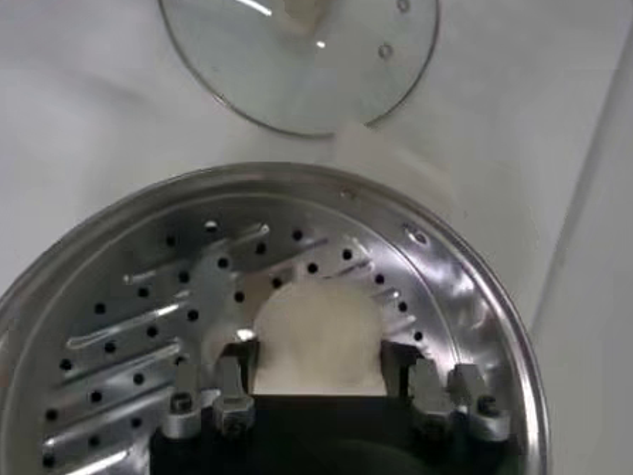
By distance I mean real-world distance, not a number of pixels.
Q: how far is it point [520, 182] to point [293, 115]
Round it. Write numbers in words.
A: Twenty-six centimetres.
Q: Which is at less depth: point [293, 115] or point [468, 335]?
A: Point [468, 335].
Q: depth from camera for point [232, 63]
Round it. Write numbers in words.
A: Forty-two centimetres.
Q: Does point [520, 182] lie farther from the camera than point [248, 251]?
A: Yes.
